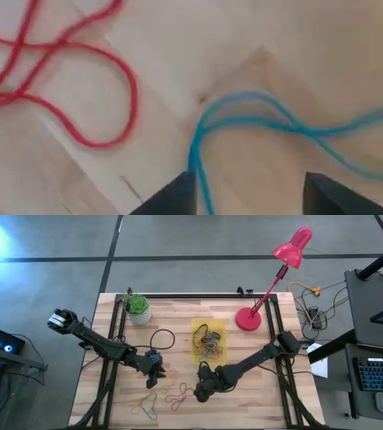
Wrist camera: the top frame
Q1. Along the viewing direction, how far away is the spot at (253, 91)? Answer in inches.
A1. Roughly 5.5 in.

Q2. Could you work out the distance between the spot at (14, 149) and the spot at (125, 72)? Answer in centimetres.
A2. Roughly 6.3 cm.

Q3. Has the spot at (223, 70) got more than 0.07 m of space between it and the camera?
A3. Yes.

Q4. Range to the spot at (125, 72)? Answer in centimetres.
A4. Roughly 15.3 cm.

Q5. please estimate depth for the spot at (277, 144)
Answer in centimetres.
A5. Roughly 13.7 cm.

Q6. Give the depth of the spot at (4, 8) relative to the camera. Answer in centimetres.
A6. Roughly 17.0 cm.

